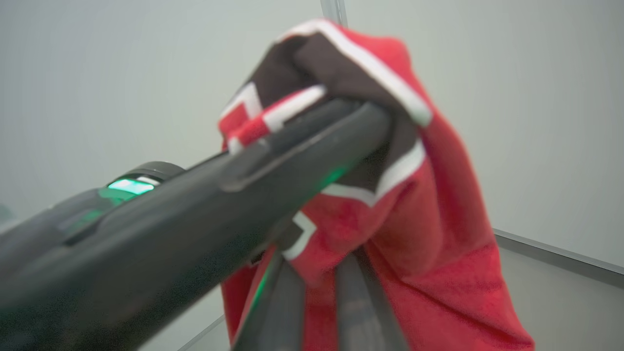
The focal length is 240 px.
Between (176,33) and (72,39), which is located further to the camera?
(176,33)

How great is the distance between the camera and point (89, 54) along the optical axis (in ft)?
1.266

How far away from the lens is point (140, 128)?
0.469 meters

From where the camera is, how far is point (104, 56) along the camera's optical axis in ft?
1.310

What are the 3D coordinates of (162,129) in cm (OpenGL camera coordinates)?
(-31.8, 9.7, -50.5)

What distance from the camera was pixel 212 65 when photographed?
1.791ft

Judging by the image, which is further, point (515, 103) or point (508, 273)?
point (508, 273)

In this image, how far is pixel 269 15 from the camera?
2.028 feet

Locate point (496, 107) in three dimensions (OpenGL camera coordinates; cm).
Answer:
(45.5, 16.4, -57.5)

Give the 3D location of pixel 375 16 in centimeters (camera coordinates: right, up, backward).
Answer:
(19.4, 48.1, -71.6)

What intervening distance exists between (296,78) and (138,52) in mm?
522

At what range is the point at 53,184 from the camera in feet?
1.263

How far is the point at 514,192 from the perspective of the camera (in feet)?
2.025

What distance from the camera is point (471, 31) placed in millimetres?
552

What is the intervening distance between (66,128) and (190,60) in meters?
0.263

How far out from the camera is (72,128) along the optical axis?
1.279 ft

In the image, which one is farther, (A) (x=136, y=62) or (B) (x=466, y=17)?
(B) (x=466, y=17)

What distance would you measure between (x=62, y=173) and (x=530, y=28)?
0.934 metres

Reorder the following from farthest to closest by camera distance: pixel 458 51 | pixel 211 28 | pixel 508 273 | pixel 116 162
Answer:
1. pixel 508 273
2. pixel 458 51
3. pixel 211 28
4. pixel 116 162

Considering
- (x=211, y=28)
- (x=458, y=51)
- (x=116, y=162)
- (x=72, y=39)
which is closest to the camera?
(x=72, y=39)

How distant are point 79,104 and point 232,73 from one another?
30.4 cm

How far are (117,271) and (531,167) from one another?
30.59 inches

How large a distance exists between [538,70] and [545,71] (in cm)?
1.4
